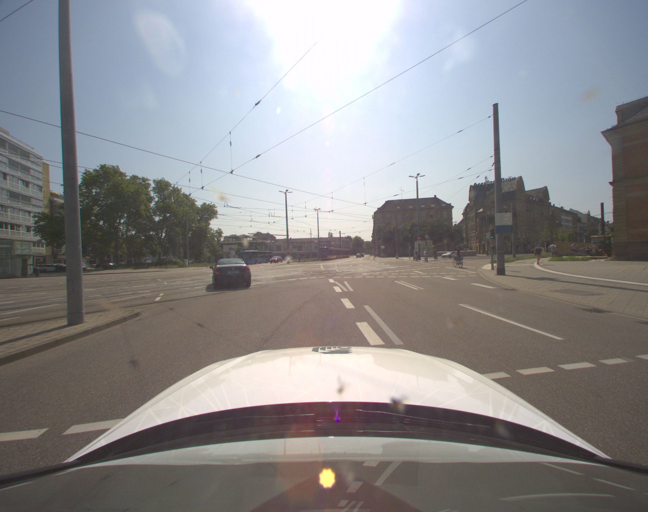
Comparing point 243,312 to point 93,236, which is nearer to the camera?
point 243,312

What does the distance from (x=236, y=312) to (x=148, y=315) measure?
85.6 inches

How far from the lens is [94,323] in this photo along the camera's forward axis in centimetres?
518

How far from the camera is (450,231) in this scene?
231 feet

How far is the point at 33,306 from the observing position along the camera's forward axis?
27.8 feet

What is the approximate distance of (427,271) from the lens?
61.2 ft

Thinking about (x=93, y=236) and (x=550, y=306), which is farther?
(x=93, y=236)

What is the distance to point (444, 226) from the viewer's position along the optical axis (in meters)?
69.9

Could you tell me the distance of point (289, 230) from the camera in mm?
46951

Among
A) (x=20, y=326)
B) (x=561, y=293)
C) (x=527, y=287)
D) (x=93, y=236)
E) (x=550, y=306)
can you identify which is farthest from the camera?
(x=93, y=236)

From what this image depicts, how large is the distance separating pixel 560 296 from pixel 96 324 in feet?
42.9

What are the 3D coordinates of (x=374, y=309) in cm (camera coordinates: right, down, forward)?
(130, 153, 689)

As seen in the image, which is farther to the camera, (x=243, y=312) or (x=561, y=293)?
(x=561, y=293)

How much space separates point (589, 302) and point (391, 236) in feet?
219

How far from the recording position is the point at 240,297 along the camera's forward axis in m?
8.91

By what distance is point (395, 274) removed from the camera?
649 inches

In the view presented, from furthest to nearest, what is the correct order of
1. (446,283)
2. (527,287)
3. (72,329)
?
(446,283) > (527,287) > (72,329)

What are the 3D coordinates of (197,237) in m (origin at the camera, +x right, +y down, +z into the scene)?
(-32.63, -4.14, 60.22)

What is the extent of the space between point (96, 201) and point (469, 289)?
61.4 metres

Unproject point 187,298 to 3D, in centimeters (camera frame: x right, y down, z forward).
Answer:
(-499, 155, 856)

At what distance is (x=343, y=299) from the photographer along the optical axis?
27.2 feet

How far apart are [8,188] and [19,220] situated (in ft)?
17.7

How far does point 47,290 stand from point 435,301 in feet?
65.4
